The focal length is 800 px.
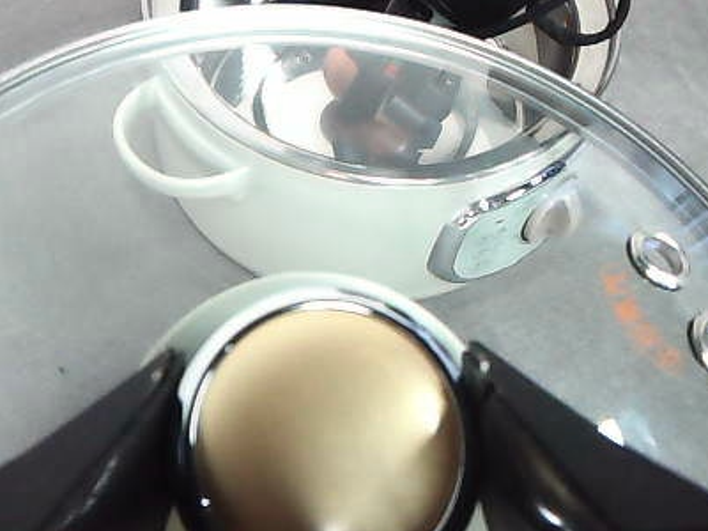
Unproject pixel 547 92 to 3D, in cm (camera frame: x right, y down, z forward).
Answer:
(5.0, -4.4, 20.6)

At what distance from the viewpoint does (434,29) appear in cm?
20.9

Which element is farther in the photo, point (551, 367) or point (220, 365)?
point (551, 367)

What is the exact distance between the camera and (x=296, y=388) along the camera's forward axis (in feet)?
0.358

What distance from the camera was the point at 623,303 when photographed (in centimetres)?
47.4

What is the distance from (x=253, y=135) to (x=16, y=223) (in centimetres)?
20.3

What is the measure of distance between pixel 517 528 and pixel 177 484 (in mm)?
45

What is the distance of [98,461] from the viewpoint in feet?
0.306

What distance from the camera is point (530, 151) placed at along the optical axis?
0.356m

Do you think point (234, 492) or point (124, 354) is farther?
point (124, 354)

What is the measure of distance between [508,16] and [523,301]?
0.183m

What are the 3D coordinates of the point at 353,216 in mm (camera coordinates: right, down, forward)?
(0, -22, 361)

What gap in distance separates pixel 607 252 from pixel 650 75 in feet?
0.502

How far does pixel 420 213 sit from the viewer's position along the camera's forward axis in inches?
14.19

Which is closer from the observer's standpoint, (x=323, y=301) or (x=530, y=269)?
(x=323, y=301)

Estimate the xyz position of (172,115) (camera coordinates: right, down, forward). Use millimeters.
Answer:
(-83, -68, 361)

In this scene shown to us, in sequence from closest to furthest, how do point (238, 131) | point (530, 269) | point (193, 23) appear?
point (193, 23) → point (238, 131) → point (530, 269)

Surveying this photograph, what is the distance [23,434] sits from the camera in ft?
1.356

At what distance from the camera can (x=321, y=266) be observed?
1.302ft

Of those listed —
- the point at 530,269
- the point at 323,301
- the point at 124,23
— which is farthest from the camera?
the point at 124,23

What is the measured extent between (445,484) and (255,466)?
0.081ft

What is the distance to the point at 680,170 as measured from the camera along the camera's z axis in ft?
0.630

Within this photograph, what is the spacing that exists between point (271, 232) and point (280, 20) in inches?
7.47
